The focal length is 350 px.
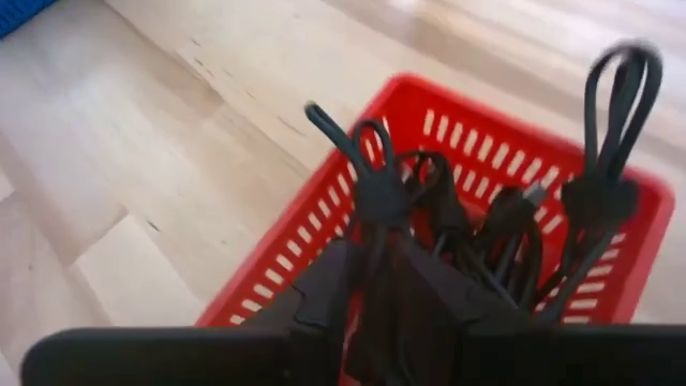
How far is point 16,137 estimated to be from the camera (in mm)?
249

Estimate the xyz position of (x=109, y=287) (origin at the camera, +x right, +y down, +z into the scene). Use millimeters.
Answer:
(-129, 52, 192)

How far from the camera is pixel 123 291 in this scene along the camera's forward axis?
0.623ft

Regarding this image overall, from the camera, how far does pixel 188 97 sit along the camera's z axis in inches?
9.61

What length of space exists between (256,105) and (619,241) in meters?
0.206

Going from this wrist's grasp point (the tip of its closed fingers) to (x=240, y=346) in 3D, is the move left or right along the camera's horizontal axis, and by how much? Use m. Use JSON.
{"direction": "left", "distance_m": 0.021}

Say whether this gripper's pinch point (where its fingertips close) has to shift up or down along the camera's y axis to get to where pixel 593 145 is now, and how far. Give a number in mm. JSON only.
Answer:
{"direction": "up", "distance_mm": 36}

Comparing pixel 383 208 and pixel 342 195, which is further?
pixel 342 195

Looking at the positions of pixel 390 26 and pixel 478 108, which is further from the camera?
pixel 390 26

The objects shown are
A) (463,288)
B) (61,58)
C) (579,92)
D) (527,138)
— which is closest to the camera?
(463,288)

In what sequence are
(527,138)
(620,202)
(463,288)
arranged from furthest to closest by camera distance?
(527,138), (620,202), (463,288)

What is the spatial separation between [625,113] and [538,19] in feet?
0.521

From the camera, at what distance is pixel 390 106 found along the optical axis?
0.504ft

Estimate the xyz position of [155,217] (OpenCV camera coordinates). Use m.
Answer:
(-0.110, 0.013, 0.207)

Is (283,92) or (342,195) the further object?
(283,92)

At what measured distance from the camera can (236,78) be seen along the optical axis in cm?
24.5

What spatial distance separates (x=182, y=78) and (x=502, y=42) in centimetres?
22.5

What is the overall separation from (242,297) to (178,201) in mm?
108

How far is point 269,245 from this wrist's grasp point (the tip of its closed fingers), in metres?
0.042

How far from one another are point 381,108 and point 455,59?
0.111m

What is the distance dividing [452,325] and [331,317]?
0.024 metres

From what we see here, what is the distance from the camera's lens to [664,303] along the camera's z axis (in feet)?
0.509

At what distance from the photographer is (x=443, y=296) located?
0.072m

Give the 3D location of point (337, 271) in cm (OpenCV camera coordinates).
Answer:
(-0.1, 1.8, 8.1)

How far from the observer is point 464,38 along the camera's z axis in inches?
9.25

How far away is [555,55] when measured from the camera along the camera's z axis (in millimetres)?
219

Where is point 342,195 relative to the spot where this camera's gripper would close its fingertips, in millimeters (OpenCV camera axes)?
(-10, -18, 41)
